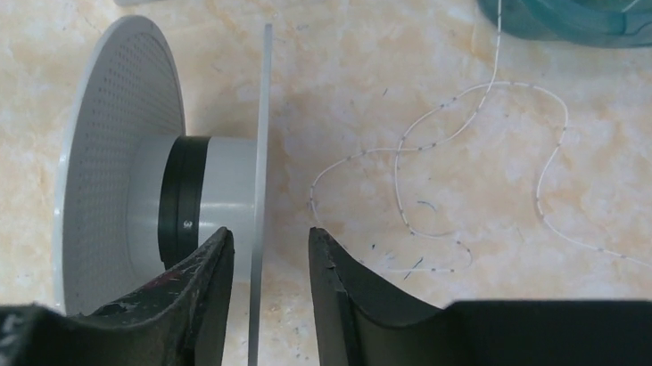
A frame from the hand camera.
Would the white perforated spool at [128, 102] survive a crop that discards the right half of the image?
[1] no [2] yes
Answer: 2
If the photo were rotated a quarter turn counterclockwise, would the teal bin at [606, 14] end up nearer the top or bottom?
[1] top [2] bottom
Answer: 1
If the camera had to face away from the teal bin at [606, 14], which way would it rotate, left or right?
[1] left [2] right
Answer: 1
